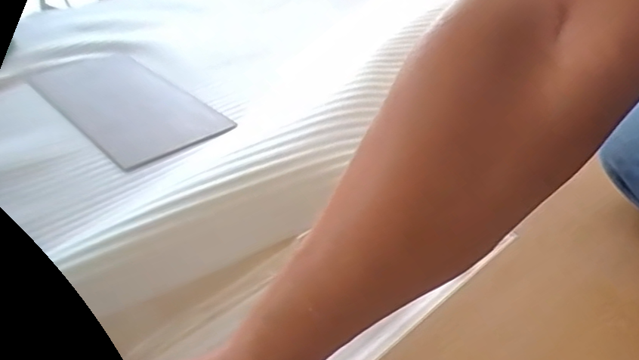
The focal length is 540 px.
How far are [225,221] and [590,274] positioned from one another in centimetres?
36.8

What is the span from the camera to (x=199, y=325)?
1.633ft

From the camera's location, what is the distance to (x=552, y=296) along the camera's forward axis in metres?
0.50

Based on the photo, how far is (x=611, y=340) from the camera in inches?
18.67

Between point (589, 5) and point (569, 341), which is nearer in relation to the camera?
point (589, 5)

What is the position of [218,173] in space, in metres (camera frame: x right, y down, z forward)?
(-0.113, -0.007, 0.604)

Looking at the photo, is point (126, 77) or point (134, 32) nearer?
point (126, 77)

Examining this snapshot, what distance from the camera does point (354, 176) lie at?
28.6 cm

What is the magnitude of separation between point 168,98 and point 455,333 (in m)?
0.66

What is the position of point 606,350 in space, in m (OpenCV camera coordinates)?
(0.250, 0.148, 0.468)

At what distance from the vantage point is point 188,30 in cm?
132.7

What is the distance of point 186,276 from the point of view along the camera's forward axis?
525 millimetres

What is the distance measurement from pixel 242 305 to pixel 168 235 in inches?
3.90

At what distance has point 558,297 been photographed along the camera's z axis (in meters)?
0.50

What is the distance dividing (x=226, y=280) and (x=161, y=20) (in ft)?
3.02

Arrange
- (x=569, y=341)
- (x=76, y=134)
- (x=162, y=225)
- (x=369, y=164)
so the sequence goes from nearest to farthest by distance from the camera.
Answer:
(x=369, y=164)
(x=569, y=341)
(x=162, y=225)
(x=76, y=134)

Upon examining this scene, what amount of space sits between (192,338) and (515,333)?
28.8cm

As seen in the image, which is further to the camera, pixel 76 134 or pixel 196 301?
pixel 76 134

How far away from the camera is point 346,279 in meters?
0.28

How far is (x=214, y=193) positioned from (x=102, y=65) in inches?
23.95

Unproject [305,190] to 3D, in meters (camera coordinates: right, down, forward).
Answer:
(-0.016, 0.013, 0.627)

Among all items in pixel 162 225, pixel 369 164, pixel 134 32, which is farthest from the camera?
pixel 134 32

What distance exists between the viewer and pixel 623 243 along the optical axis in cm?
57.4
